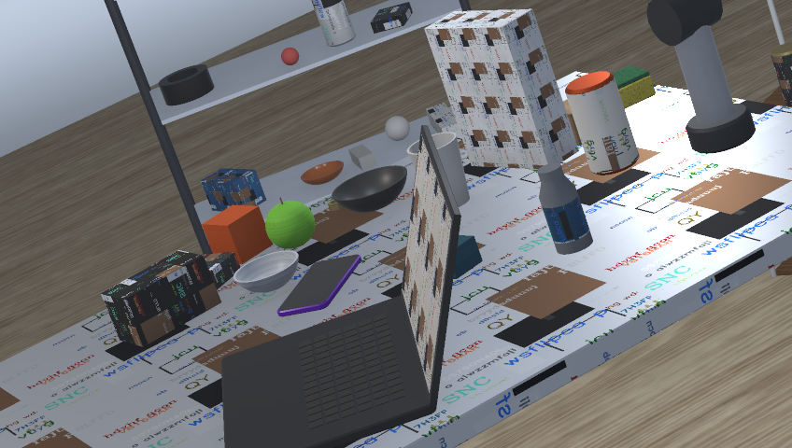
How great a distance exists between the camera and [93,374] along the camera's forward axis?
9.777ft

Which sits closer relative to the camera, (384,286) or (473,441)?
(384,286)

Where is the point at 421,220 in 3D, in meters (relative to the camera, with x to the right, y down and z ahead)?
(0.030, -0.004, 2.703)

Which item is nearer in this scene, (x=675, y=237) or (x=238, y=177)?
(x=675, y=237)

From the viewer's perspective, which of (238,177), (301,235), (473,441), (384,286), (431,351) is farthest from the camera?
(238,177)

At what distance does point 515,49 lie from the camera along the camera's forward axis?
3.074 meters

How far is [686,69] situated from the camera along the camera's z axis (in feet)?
9.702

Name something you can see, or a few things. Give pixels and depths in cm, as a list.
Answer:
- box [502, 89]: 311.8 cm
- phone [319, 286]: 298.1 cm

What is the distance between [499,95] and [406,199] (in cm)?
20.2

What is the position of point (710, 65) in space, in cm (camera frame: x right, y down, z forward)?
(39.6, -20.0, 294.8)

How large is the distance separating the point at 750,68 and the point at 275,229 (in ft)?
9.854

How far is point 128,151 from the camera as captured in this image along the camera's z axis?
7.173 meters

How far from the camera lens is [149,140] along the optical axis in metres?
7.211

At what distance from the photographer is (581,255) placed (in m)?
2.802

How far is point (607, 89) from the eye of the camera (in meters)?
2.992

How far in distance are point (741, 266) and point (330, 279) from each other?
1.946ft

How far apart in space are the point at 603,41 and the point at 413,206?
385.8 cm

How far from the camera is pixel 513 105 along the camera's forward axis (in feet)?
10.225
